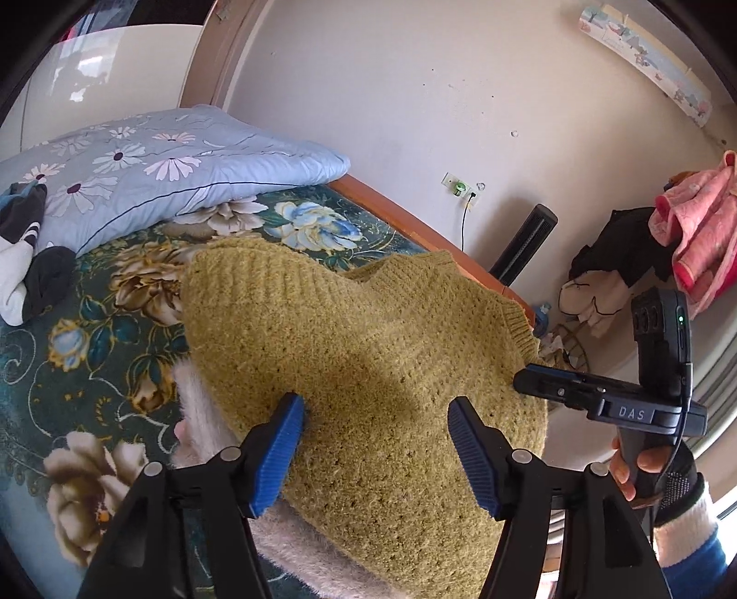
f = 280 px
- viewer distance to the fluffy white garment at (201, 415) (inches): 5
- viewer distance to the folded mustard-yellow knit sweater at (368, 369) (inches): 5
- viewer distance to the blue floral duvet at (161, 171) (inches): 13
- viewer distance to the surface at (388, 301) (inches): 8
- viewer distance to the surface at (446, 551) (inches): 4
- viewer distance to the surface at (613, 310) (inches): 43
